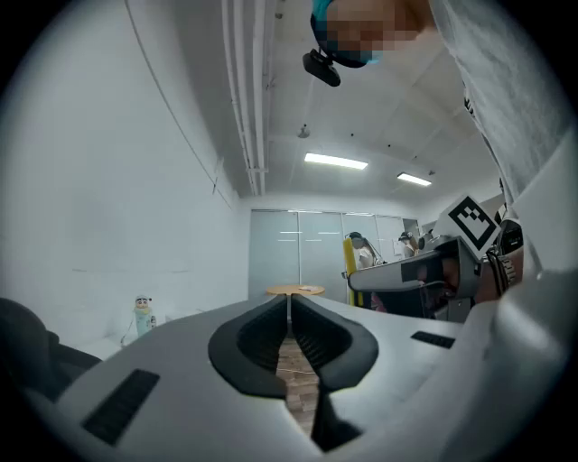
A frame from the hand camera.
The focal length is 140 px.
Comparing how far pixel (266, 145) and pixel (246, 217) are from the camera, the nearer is pixel (266, 145).
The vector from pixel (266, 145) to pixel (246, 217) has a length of 5ft.
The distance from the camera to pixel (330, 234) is 10ft.
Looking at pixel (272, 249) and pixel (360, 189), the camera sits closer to pixel (272, 249).
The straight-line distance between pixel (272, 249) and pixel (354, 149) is 9ft.
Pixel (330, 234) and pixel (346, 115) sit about 8ft from each other.
